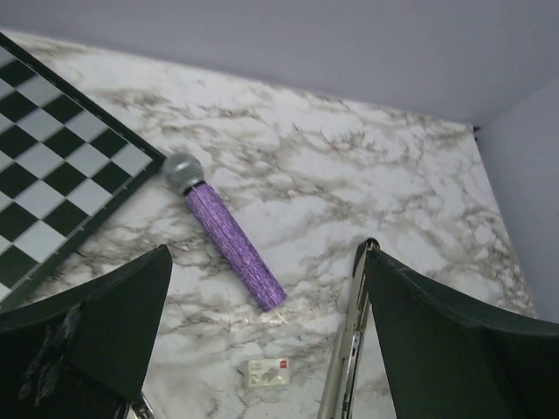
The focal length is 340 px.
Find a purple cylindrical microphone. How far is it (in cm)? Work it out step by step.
Pixel: (183, 172)
Endpoints: (172, 155), (274, 307)
Size in pixels = sqrt((274 - 172)**2 + (307 - 155)**2) = 183 px
Actual size ~ 23.4 cm
Distance from the camera = focal length * actual size / size in pixels = 340 * 23.4 / 183 = 43.5 cm
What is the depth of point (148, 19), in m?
0.485
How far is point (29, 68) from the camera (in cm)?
44.0
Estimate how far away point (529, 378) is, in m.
0.055
